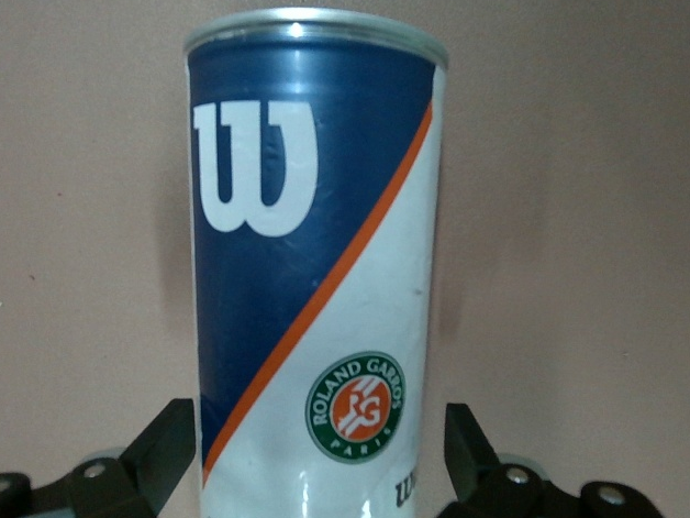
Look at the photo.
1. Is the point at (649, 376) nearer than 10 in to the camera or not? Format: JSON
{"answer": true}
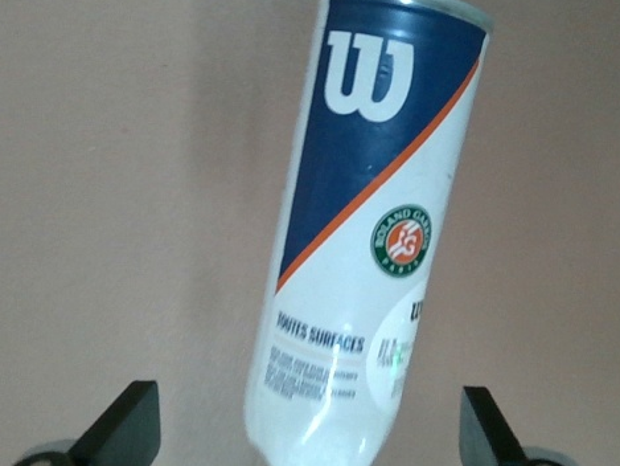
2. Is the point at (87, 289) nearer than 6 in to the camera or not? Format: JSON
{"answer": false}
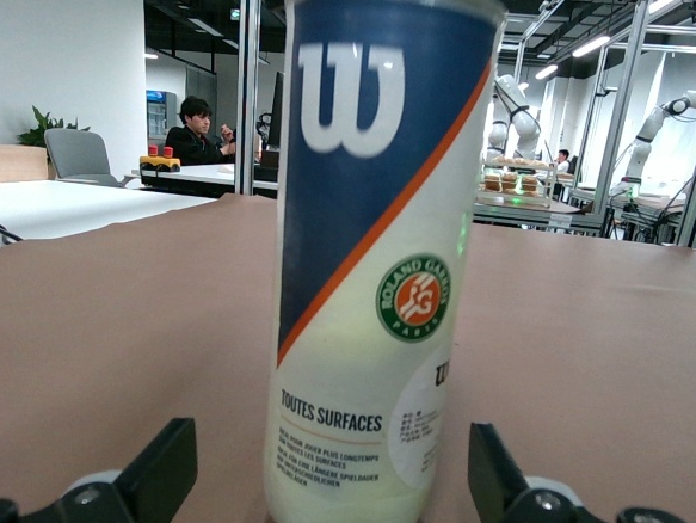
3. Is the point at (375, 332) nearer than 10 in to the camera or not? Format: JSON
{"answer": true}
